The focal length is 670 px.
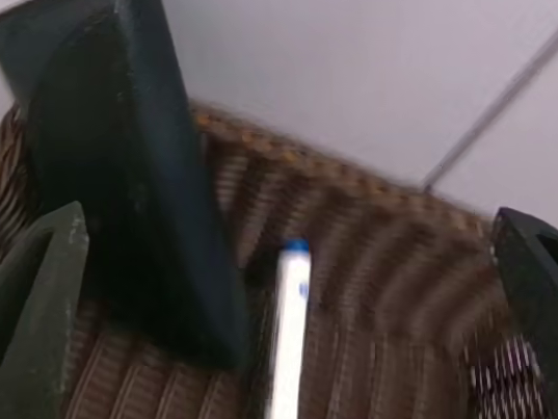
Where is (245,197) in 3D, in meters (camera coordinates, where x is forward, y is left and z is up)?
(0.331, 0.017, 0.006)

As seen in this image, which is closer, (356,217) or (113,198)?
(113,198)

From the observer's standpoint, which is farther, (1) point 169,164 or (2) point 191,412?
(2) point 191,412

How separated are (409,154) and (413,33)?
67 millimetres

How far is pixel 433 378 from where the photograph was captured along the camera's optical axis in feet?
1.249

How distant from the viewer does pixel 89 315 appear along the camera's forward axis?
0.347 m

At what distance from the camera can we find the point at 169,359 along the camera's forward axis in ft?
1.141

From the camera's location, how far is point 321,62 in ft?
0.901

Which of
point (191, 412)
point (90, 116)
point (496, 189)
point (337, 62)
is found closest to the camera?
point (90, 116)

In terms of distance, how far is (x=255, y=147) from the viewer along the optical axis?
1.001ft

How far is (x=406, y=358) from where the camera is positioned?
38.3cm

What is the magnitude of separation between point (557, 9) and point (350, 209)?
12.5cm

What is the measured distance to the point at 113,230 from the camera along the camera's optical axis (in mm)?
271

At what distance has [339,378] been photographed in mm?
367

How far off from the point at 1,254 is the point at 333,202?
0.149 metres

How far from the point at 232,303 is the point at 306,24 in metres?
0.122

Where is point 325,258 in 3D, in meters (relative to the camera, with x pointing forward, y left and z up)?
(0.354, -0.024, -0.026)
